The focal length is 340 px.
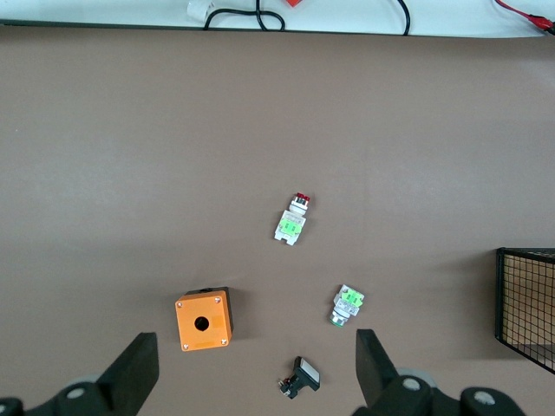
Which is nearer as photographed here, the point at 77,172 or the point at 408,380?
the point at 408,380

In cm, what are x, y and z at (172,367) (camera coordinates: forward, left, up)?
(56.3, 18.3, -26.2)

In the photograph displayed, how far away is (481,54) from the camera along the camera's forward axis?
1.839 feet

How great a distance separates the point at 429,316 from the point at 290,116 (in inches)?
16.17

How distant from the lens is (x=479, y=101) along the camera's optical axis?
561 mm

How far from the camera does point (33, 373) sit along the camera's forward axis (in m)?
0.561

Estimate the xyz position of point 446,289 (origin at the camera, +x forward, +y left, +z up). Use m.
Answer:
(0.566, -0.281, -0.132)

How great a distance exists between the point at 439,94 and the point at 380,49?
124mm

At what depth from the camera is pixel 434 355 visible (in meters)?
0.567

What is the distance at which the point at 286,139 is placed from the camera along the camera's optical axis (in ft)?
1.834

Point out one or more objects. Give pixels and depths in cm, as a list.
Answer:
- small black switch [299, 379]: 53.8 cm
- orange box [205, 320]: 50.9 cm
- red button [292, 220]: 53.7 cm

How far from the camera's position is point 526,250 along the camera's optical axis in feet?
1.821

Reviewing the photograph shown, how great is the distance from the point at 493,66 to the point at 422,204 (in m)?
0.263

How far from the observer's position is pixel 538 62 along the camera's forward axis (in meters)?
0.562

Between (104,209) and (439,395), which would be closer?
(439,395)

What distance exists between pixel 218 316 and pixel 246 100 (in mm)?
347

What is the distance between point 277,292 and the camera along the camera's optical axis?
1.847ft
